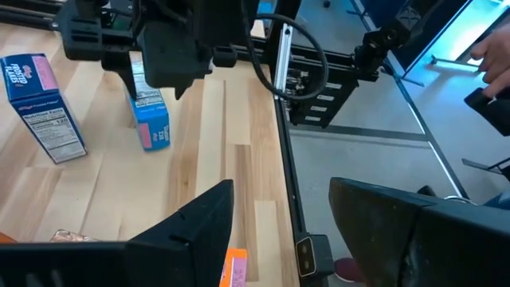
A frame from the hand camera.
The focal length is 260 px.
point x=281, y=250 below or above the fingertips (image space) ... below
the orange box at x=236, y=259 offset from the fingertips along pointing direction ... 0.08 metres
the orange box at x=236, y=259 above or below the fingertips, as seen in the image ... below
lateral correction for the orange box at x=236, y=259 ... left by 0.03 metres
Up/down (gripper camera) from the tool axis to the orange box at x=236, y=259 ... down
